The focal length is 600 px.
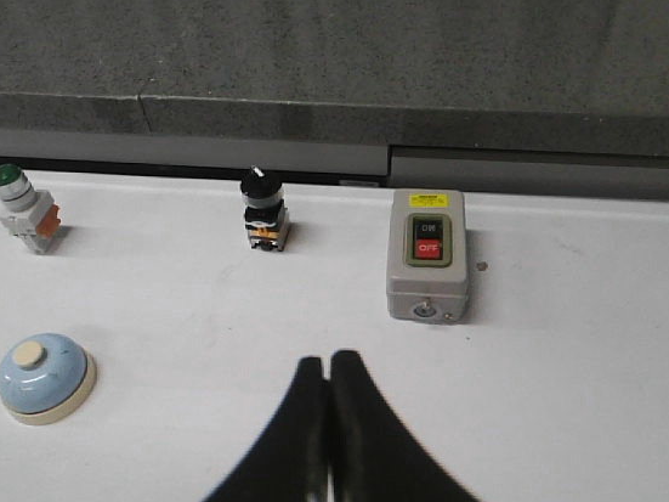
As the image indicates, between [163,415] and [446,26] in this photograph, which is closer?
[163,415]

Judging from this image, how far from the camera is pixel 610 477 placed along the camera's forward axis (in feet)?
1.23

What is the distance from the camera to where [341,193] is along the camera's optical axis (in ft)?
1.85

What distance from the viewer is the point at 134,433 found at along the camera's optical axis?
0.41 m

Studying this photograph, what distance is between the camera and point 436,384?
42.4 cm

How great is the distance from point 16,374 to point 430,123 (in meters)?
0.36

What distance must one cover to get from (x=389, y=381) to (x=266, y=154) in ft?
0.84

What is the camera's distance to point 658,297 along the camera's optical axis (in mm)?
467

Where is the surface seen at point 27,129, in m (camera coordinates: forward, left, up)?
(0.582, 0.301, 0.119)

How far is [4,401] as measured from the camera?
406 millimetres

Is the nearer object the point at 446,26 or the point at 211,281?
the point at 211,281

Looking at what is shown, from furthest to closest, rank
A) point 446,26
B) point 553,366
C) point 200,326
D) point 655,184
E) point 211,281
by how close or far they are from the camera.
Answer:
point 446,26 → point 655,184 → point 211,281 → point 200,326 → point 553,366

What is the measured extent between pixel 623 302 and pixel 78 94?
488 mm

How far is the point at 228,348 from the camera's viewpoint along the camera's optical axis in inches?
17.81

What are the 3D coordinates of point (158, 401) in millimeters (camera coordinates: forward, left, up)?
(424, 124, -106)

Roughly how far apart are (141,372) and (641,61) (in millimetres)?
486

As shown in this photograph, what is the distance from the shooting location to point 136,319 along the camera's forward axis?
47.5 cm

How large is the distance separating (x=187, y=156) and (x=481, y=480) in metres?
0.39

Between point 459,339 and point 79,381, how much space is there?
27.3 cm

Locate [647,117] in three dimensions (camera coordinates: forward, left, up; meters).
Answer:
(0.468, -0.242, 0.103)

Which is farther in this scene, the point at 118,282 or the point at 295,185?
the point at 295,185

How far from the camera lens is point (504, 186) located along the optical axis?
0.56 meters

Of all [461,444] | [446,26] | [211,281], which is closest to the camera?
[461,444]
